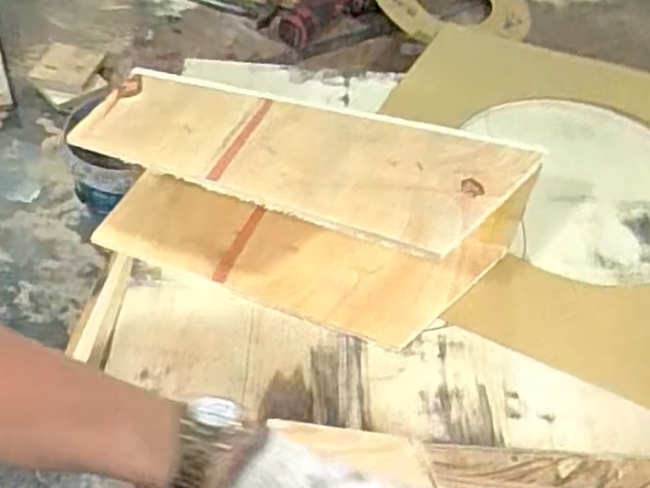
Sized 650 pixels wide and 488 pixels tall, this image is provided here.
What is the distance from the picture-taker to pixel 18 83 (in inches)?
81.67

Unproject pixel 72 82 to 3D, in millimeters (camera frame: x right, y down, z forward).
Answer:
(-742, -474, 2048)

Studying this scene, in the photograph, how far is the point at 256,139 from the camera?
62.2 centimetres

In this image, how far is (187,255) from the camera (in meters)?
0.703

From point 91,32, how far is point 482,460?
2046 mm

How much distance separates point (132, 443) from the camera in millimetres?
375

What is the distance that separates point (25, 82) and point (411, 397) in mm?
1845

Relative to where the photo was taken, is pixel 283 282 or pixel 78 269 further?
pixel 78 269

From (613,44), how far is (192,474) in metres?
0.925

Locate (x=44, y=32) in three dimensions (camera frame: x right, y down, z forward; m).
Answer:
(-0.991, -0.746, 2.457)

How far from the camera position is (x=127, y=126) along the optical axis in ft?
2.035

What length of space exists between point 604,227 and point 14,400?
0.602 meters

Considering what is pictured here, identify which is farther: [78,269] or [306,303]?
[78,269]

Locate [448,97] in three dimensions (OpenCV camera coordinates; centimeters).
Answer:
(15.1, -17.9, 86.6)

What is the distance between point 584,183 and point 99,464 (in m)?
0.598

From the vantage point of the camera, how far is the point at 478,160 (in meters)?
0.610

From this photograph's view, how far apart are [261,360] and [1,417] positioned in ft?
0.944

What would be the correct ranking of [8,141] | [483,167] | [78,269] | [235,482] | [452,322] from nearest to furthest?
[235,482]
[483,167]
[452,322]
[78,269]
[8,141]

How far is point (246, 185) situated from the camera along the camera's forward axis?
57.9 centimetres

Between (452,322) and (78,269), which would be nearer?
(452,322)

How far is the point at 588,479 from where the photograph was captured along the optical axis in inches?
23.22

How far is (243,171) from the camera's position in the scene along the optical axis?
588 mm

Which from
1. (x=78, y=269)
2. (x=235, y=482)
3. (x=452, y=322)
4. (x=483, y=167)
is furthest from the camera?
(x=78, y=269)
